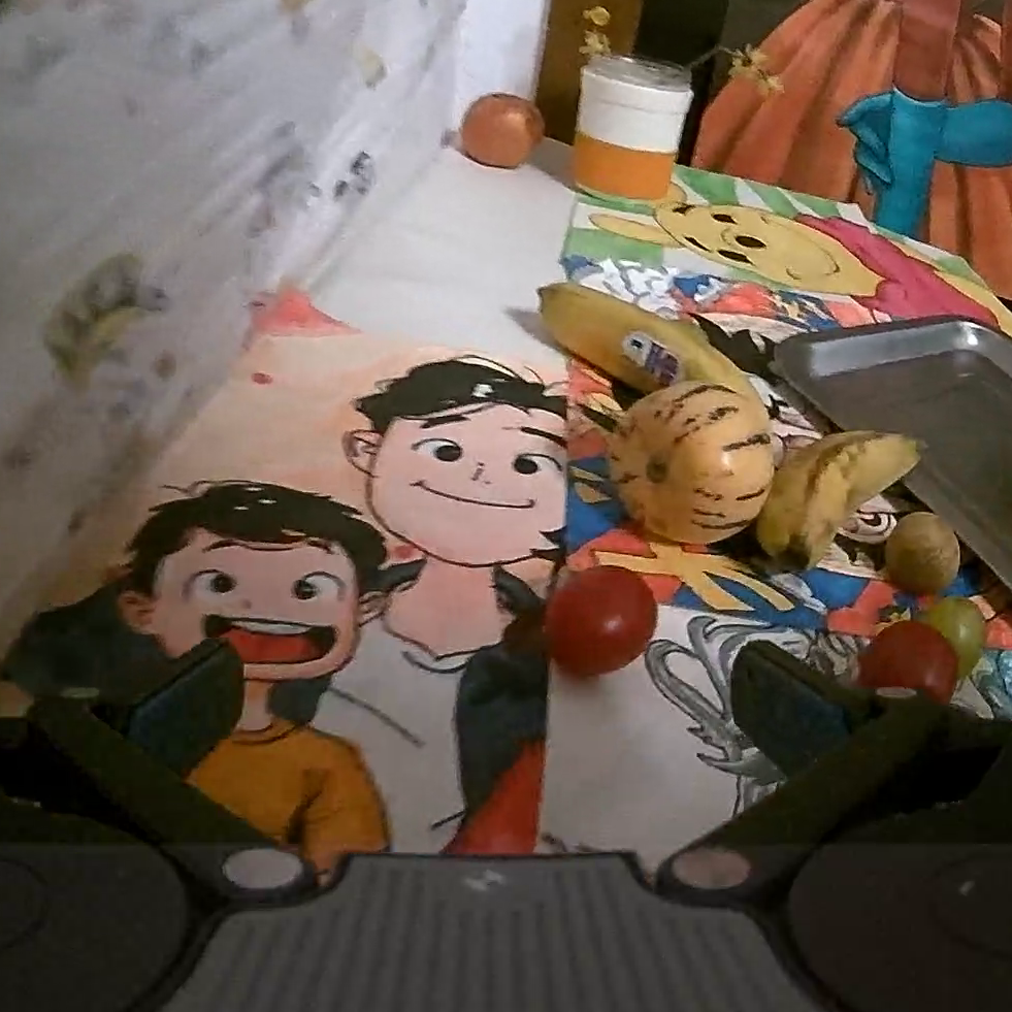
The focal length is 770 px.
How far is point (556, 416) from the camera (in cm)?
30.1
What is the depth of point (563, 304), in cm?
33.0
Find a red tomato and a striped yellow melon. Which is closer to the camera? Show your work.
Red tomato: pixel (598, 620), depth ≈ 18.8 cm
Striped yellow melon: pixel (690, 459), depth ≈ 21.7 cm
Comparison: 18.8 < 21.7
Closer: red tomato
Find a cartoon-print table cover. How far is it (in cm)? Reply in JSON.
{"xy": [454, 478], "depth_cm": 26.2}
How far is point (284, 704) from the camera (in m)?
0.177
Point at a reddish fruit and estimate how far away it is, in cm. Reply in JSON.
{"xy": [503, 129], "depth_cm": 54.8}
